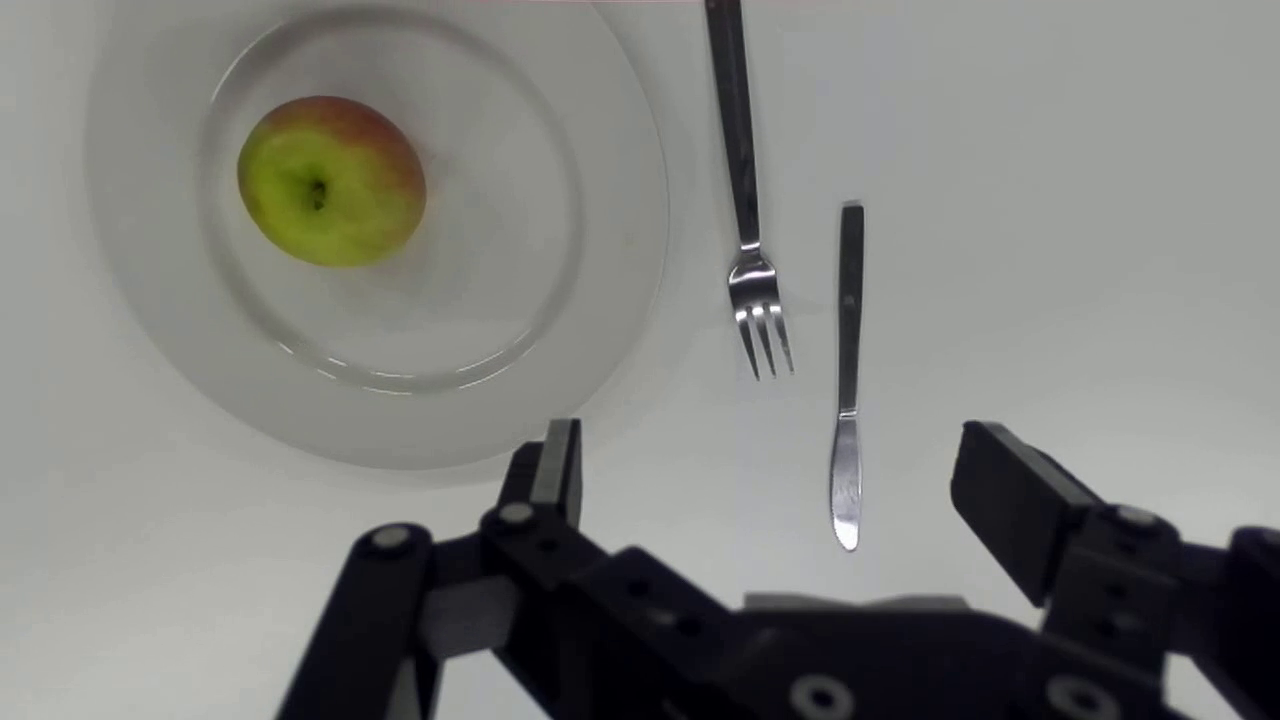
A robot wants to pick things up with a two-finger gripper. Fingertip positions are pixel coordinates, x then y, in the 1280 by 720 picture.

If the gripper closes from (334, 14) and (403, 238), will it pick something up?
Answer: No

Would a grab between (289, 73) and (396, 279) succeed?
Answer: Yes

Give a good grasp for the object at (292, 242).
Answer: [[304, 69], [379, 282]]

